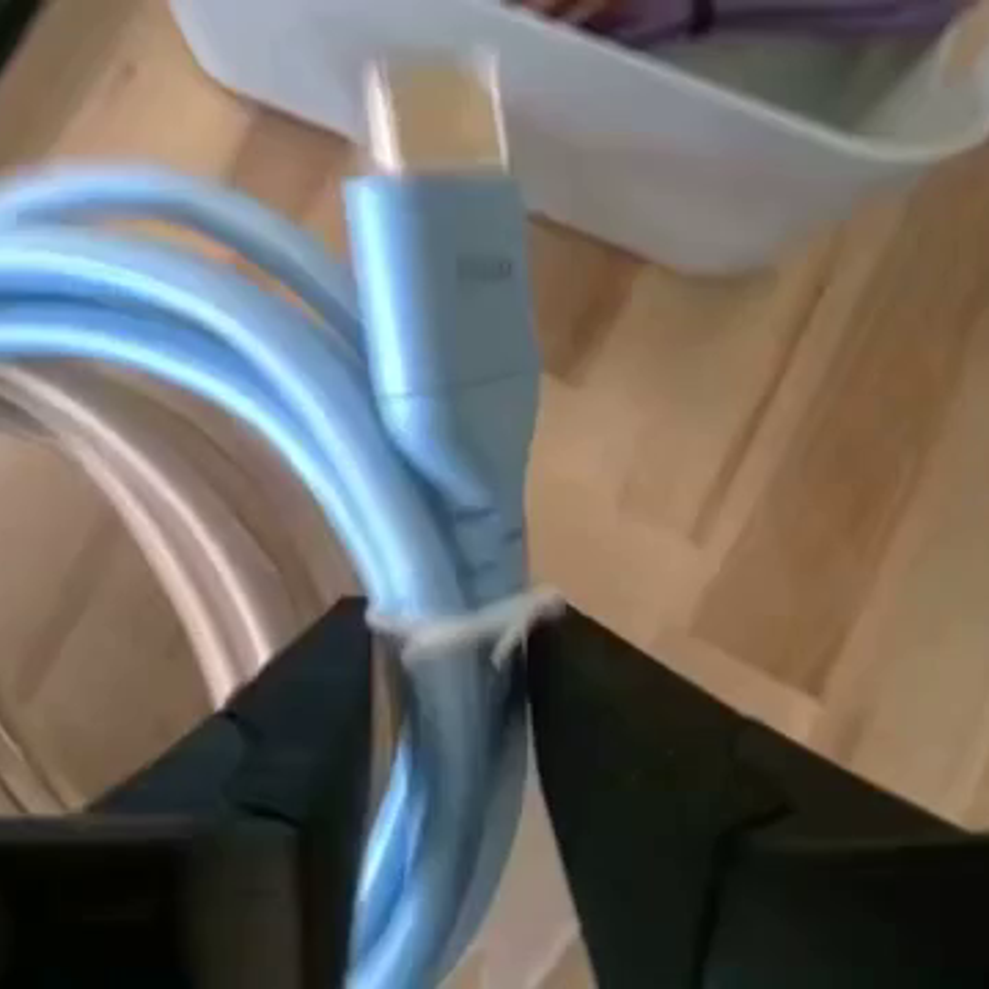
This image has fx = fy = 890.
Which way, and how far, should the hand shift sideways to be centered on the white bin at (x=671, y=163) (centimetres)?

right: 5.4

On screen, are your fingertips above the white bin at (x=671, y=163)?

no

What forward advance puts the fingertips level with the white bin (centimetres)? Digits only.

10.9

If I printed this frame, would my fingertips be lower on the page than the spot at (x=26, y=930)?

no

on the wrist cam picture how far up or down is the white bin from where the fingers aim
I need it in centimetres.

up: 5.9

